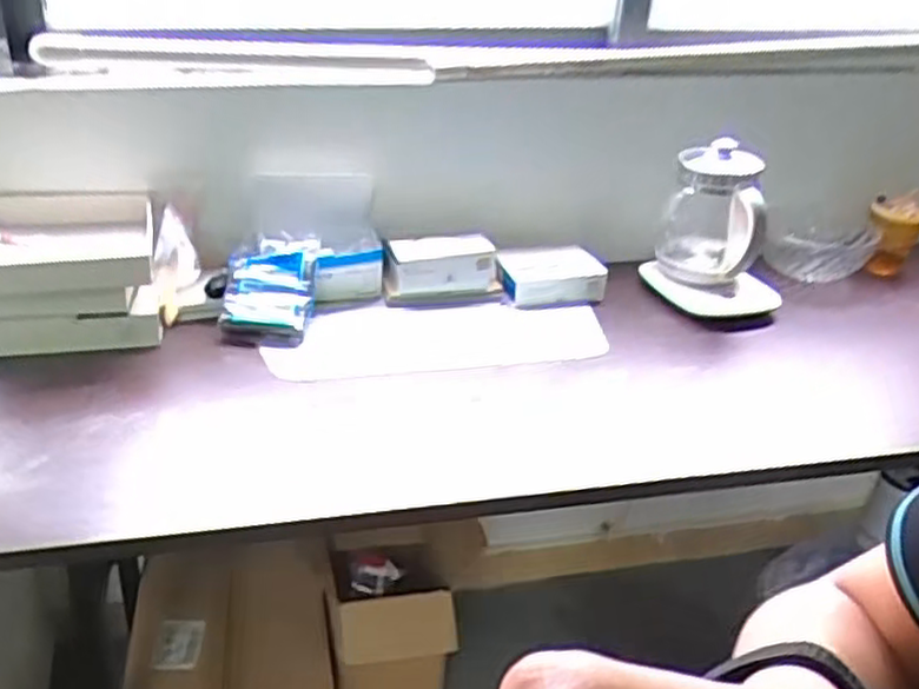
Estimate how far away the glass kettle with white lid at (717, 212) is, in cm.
131.8
